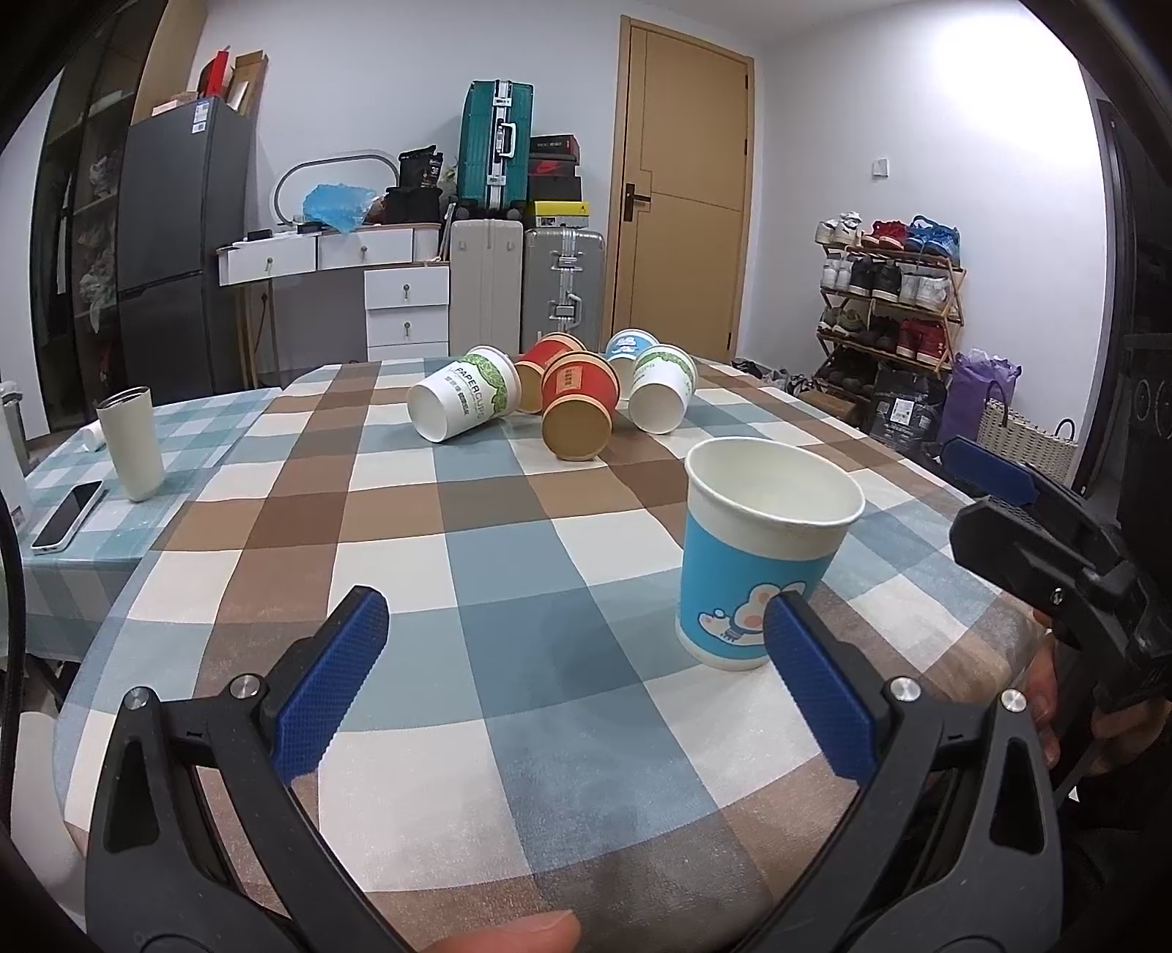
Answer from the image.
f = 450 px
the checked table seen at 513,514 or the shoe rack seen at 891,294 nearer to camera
checked table
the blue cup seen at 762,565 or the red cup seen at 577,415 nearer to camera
blue cup
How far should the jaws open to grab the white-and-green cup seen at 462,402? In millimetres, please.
67
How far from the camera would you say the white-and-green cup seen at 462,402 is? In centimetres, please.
41.0
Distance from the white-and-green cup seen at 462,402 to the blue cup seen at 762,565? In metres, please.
0.322
